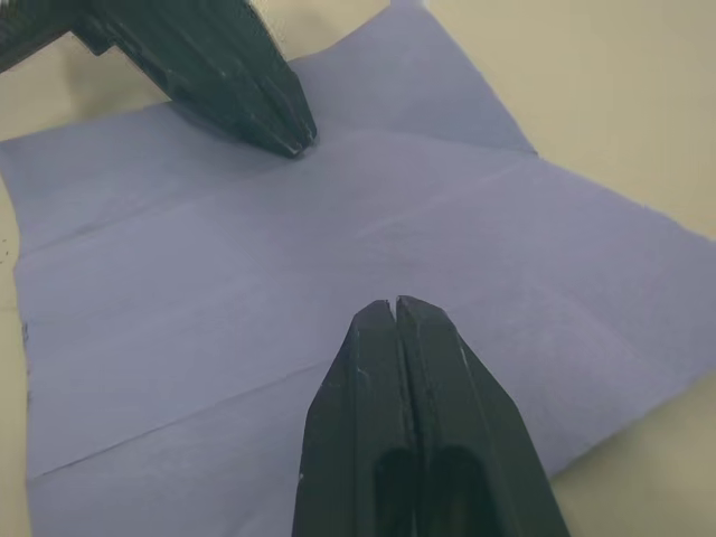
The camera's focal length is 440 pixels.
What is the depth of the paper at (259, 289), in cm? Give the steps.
Actual size ≈ 15.8 cm
Edge pixels: (29, 343), (631, 203)
Apparent size = √((631 - 29)² + (343 - 203)²) = 618 px
Distance = focal length · actual size / apparent size = 440 · 15.8 / 618 = 11.2 cm
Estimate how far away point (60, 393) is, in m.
0.097
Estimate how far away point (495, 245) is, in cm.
11.3
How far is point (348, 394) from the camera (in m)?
0.066
